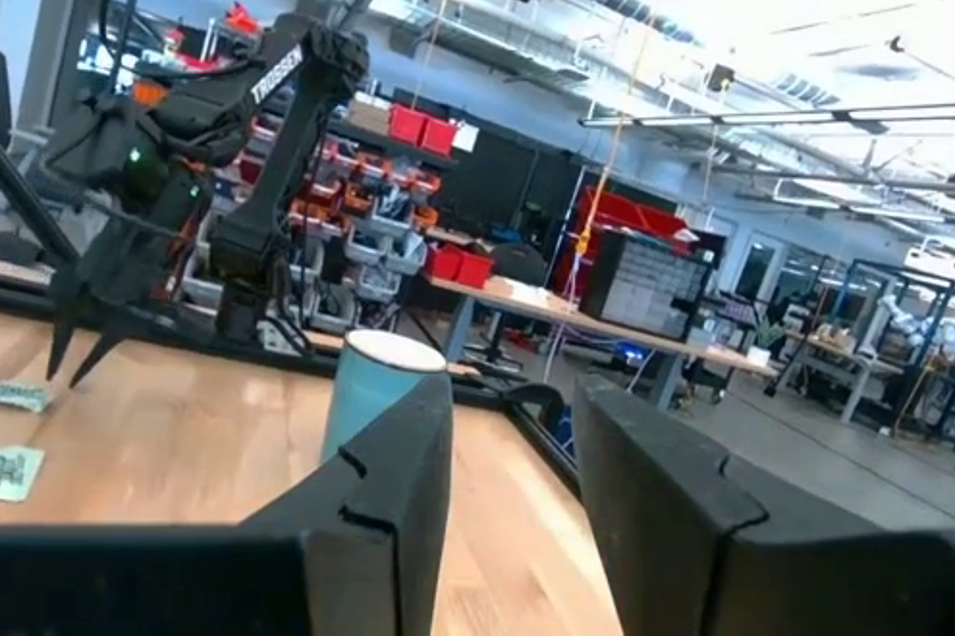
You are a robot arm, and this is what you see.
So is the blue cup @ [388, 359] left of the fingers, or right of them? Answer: left
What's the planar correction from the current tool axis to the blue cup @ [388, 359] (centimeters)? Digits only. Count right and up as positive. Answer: [-5.9, -17.3]
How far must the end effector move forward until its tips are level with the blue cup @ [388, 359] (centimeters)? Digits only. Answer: 35.8
